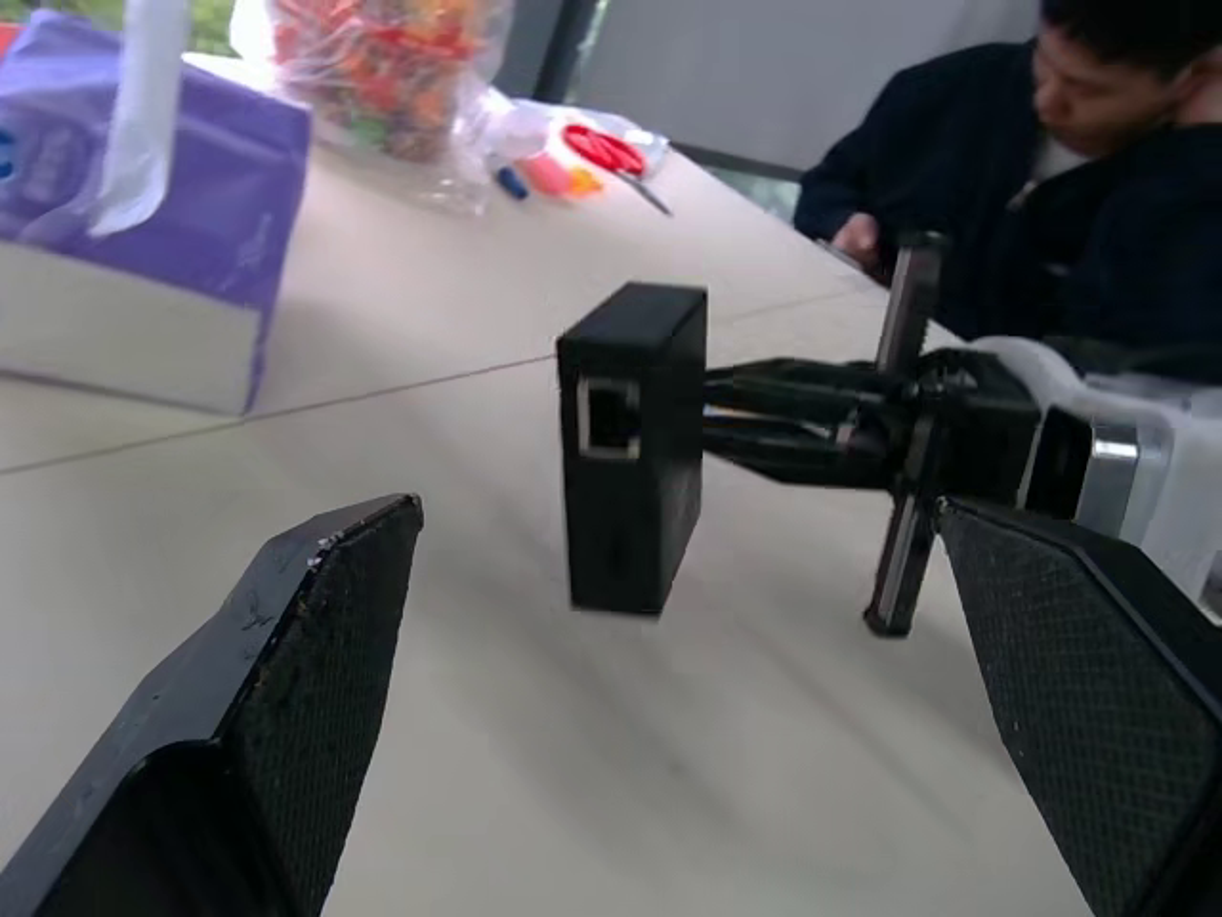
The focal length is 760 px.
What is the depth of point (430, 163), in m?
0.464
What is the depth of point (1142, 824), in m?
0.062
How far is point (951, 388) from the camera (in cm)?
18.9
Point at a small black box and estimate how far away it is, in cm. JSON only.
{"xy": [634, 354], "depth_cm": 14.2}
